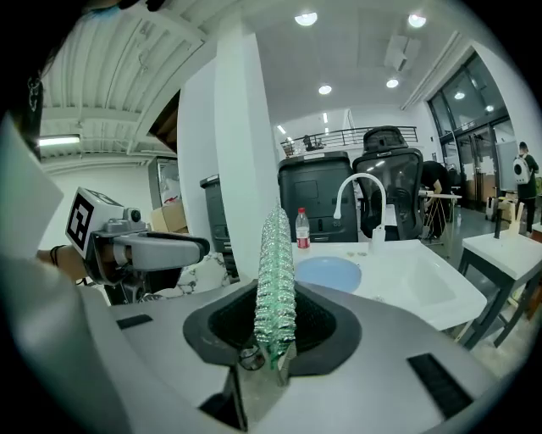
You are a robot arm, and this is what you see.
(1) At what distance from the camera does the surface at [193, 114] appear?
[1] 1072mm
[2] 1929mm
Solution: [1] 1072mm
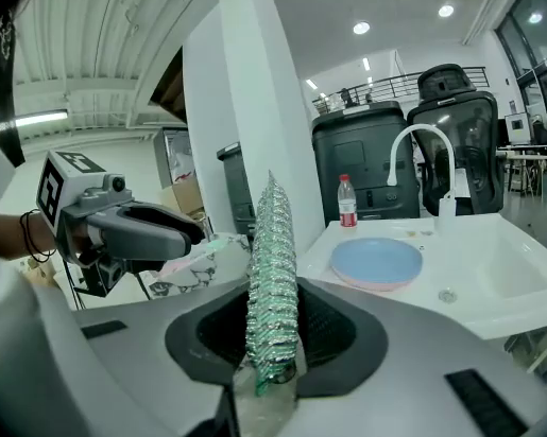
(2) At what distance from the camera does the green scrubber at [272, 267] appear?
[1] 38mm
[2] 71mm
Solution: [2] 71mm
